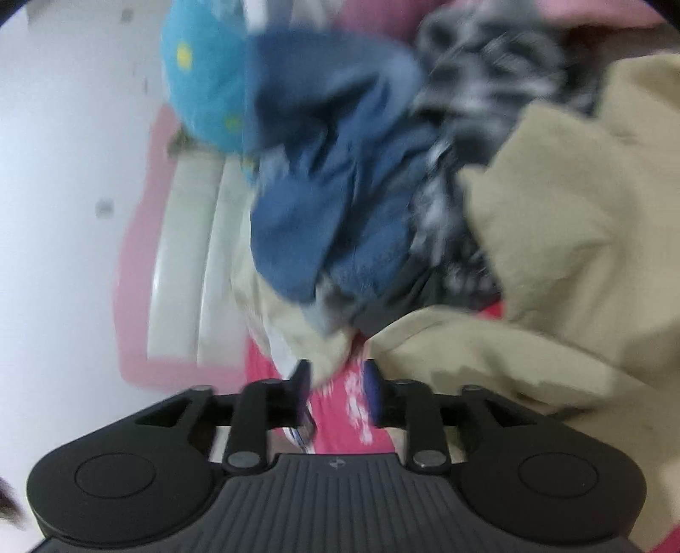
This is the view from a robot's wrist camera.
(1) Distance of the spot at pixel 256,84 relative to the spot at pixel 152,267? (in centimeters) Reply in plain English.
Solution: About 92.1 cm apart.
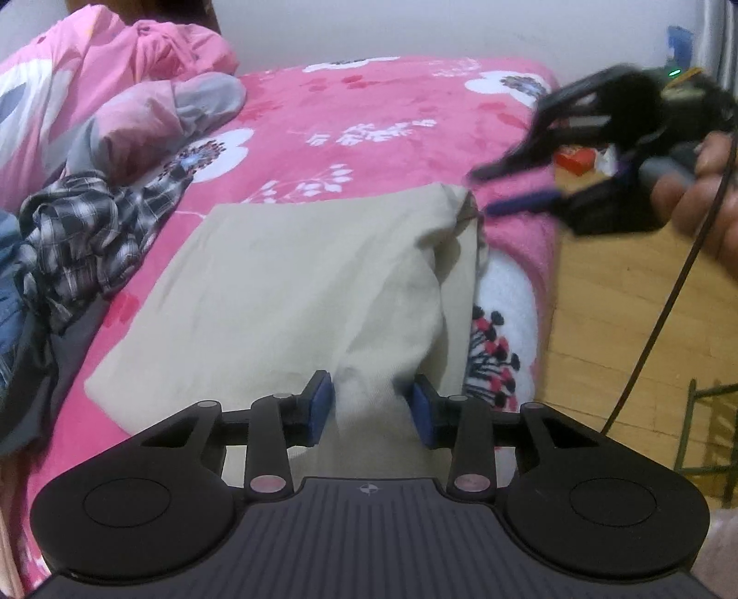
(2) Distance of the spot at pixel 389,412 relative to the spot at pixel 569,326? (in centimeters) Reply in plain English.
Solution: About 76.1 cm apart.
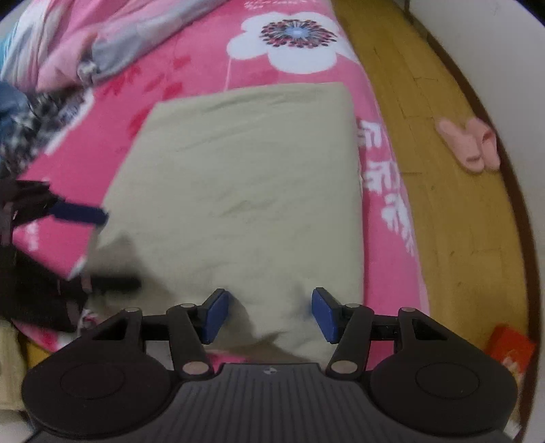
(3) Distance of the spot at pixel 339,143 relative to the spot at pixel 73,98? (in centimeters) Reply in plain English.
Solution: About 69.9 cm apart.
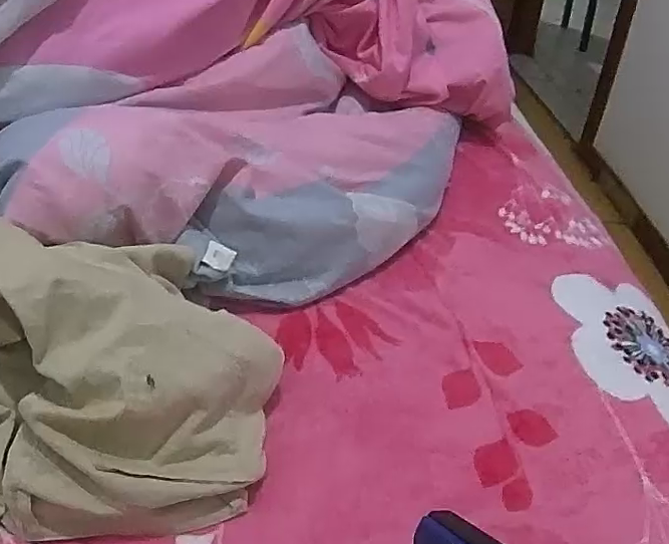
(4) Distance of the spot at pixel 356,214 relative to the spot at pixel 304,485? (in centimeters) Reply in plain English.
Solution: About 30.3 cm apart.
